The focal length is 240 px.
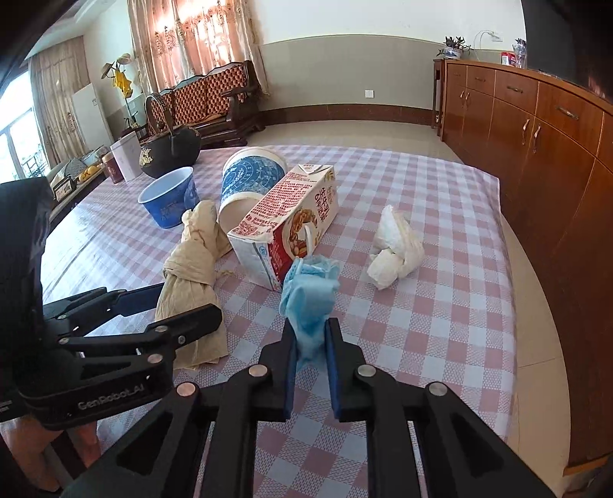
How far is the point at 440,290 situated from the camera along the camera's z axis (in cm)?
15.3

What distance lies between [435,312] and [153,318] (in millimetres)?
225

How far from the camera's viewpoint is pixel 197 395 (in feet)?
0.21

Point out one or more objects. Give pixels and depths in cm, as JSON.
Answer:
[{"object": "red-and-white milk carton", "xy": [291, 215], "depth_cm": 15.6}, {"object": "blue face mask", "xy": [310, 291], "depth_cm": 11.0}, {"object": "white tissue wad", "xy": [395, 245], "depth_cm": 14.9}]

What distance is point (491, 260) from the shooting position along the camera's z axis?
0.16 meters

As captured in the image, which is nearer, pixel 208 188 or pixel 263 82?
pixel 208 188

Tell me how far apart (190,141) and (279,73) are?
225.4cm

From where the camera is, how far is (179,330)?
0.368 feet

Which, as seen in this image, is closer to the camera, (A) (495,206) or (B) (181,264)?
(B) (181,264)

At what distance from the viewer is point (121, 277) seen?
0.21 m

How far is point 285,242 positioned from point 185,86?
117.63 inches

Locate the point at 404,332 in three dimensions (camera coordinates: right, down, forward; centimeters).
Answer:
(6.1, 4.3, 13.7)

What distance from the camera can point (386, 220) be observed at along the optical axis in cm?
15.7

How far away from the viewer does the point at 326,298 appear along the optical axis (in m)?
0.11

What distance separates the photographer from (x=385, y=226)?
6.18 inches

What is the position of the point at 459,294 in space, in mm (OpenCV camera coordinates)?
(111, 22, 148)

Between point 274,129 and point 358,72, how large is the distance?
106.7 centimetres

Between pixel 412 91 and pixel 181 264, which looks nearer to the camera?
pixel 181 264
